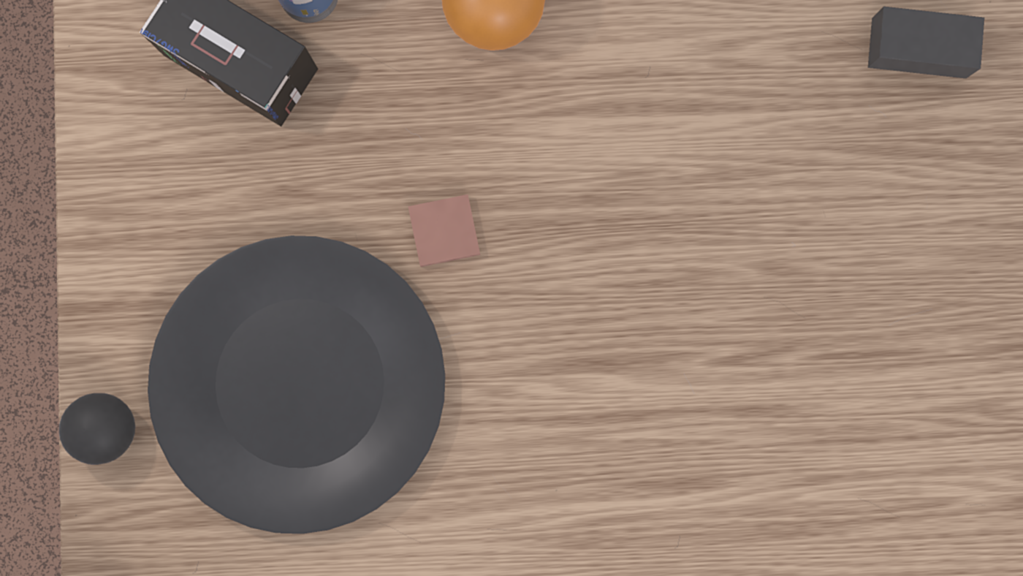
- Range to the tile at (443, 230)? Give it in meters.
- ~0.906 m
- How far into the scene is the box at (233, 52), counting from the camera? Give it in meters.
- ~0.864 m
- What depth would a depth sensor at the camera report for the ball at (96, 428)? Give it in meters.
- ~0.845 m
- How far does the camera sit from the plate at (296, 384)? Give it in meters.
- ~0.899 m
- How far is the plate at (296, 384) located from the box at (233, 52)? Give it in meters.
- ~0.269 m
- What's the depth to the point at (792, 1)? Give it in meters.
- ~0.935 m
